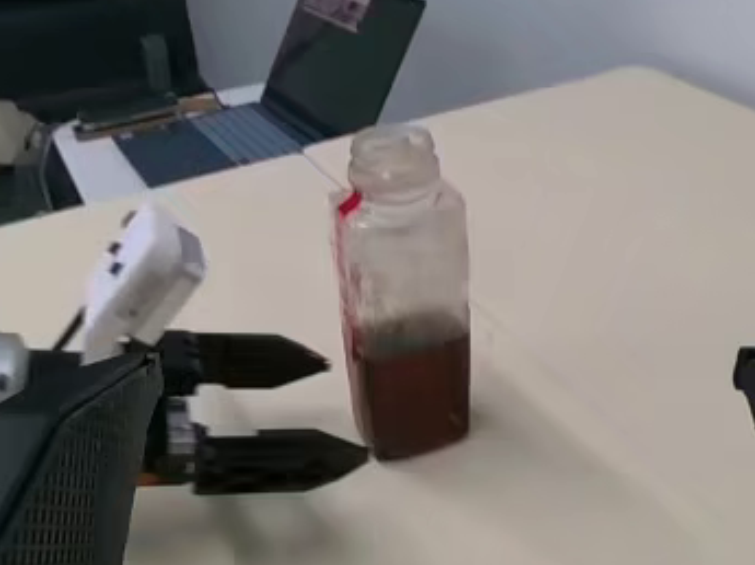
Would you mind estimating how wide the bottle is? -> 57 millimeters
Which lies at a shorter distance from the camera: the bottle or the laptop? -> The bottle
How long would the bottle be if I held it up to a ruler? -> 154 millimeters
